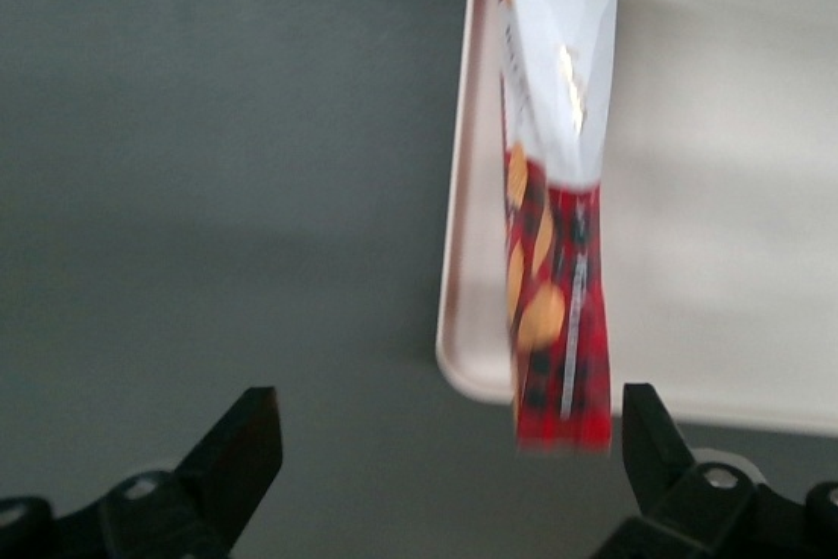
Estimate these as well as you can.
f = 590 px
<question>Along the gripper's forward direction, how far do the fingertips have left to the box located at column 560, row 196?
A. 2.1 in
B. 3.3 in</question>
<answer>B.</answer>
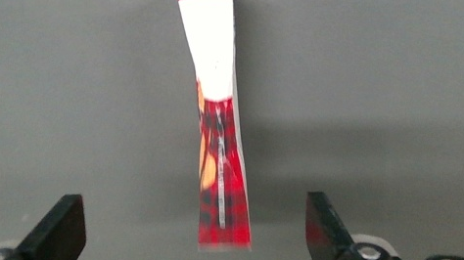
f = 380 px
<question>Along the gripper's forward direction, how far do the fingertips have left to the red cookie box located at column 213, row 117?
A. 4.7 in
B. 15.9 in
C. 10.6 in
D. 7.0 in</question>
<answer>A.</answer>
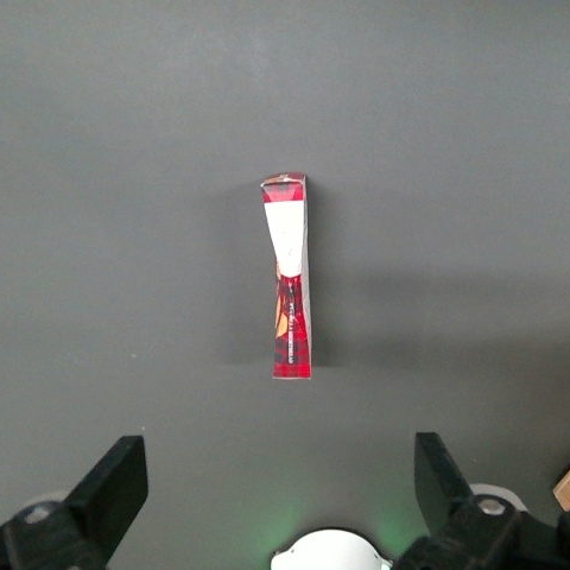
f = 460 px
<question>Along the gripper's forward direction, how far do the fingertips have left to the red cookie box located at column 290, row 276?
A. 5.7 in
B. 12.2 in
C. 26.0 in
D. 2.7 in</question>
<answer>B.</answer>
